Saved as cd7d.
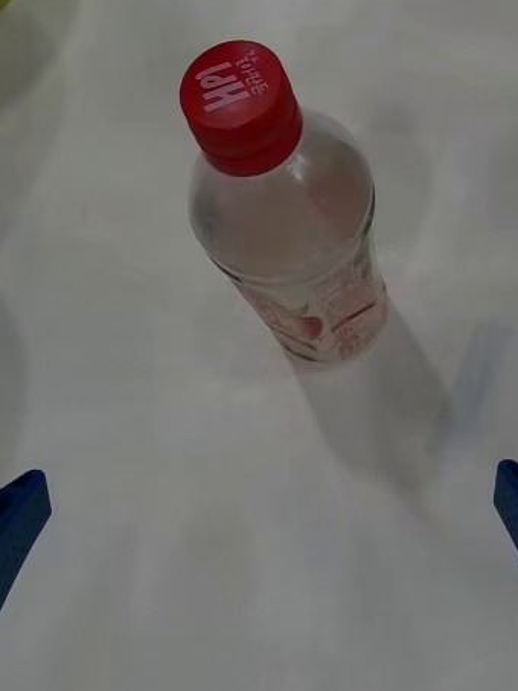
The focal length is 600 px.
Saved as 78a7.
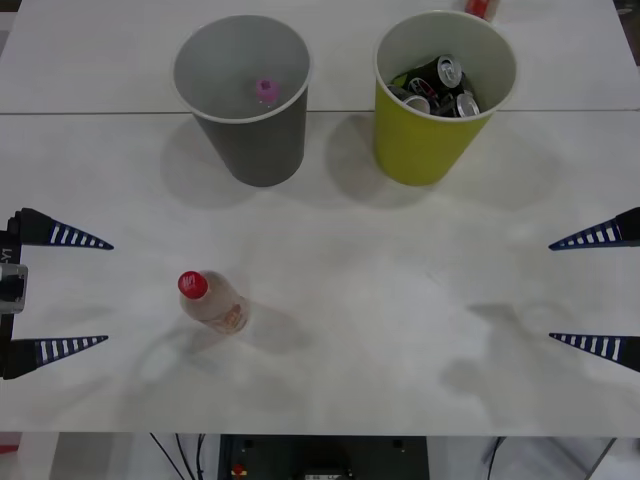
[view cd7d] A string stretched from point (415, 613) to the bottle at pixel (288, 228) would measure 21.8 centimeters.
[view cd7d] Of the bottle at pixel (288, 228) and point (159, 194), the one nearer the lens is the bottle at pixel (288, 228).
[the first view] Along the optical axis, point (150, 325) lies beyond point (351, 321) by 10.0 centimeters.
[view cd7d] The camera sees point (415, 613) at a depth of 30.5 centimeters.
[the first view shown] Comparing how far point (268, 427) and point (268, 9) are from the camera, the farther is point (268, 9).
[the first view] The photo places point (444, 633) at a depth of 30.0 centimeters.
